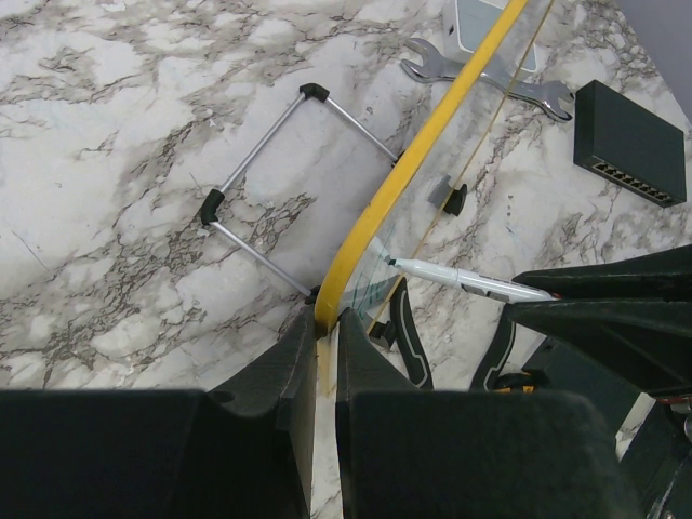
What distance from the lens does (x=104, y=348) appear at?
0.26 m

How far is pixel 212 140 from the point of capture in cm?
31.5

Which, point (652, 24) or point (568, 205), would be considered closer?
point (568, 205)

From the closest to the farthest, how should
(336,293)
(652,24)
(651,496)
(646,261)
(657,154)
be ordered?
(336,293)
(646,261)
(651,496)
(657,154)
(652,24)

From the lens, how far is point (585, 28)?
1.748ft

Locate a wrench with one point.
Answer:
[495,79]

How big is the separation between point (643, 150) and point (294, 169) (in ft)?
1.37

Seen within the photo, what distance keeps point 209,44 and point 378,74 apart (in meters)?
0.15

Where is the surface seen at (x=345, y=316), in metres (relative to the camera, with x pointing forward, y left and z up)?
(0.133, 0.001, -0.016)

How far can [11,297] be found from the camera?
249 millimetres

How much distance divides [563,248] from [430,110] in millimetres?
197

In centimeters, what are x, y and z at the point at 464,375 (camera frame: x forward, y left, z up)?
(36.0, -9.8, -9.4)

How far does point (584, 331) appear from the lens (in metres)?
0.19

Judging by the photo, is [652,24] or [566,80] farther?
[652,24]

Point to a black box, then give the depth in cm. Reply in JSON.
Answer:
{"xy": [629, 142], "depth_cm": 47.8}

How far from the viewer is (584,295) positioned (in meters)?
0.20

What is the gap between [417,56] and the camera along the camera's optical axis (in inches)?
16.14

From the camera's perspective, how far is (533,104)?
1.522ft

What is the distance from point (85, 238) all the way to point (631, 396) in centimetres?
48.3
